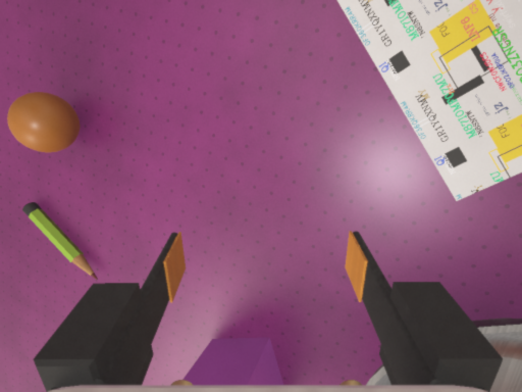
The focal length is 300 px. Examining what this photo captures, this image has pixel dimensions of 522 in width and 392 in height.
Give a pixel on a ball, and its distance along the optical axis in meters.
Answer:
[43, 122], 0.190 meters

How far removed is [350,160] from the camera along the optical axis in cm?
16.5

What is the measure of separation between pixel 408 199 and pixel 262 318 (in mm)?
121

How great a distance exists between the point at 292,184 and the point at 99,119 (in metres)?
0.15

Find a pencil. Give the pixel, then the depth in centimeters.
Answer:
(57, 237), 24.6 centimeters

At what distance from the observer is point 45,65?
22.1cm

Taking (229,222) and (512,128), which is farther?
(229,222)

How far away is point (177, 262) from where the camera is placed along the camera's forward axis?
123mm

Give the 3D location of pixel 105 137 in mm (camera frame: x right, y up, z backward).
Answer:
(-111, 42, -217)

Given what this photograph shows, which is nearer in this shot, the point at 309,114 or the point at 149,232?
the point at 309,114

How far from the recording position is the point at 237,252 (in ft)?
0.66

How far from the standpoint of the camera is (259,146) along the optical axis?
180 millimetres

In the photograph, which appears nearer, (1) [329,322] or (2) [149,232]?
(1) [329,322]

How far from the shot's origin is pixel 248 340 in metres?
0.21

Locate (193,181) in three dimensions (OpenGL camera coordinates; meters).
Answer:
(-0.044, 0.010, -0.201)

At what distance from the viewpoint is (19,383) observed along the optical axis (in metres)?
0.34

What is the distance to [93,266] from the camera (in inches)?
9.93

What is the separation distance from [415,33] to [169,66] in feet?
0.45

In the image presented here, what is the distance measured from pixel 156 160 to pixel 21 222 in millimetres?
164
